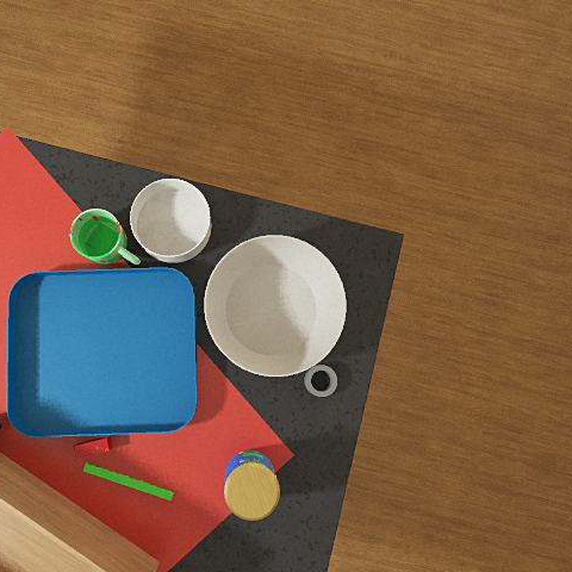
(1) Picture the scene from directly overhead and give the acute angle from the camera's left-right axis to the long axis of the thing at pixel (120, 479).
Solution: About 17°.
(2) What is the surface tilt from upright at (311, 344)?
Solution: About 26°.
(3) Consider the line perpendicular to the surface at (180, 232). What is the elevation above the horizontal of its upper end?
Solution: About 90°.
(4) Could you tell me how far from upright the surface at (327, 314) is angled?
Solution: About 24°.
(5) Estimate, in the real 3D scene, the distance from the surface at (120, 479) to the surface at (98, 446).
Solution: About 0.063 metres.
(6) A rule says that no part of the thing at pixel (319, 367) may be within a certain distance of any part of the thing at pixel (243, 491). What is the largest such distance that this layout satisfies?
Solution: About 0.117 metres.
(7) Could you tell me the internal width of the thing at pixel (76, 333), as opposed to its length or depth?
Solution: About 0.241 metres.
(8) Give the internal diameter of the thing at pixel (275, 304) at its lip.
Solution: About 0.197 metres.
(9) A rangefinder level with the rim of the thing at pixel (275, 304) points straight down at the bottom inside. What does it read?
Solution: About 0.087 metres.
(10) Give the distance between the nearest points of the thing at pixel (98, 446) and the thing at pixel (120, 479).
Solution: About 0.012 metres.
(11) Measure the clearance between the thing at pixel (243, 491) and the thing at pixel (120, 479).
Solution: About 0.080 metres.
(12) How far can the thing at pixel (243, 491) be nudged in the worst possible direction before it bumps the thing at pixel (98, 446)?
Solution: About 0.174 metres.
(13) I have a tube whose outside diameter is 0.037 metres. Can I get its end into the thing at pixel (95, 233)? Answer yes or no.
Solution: Yes.
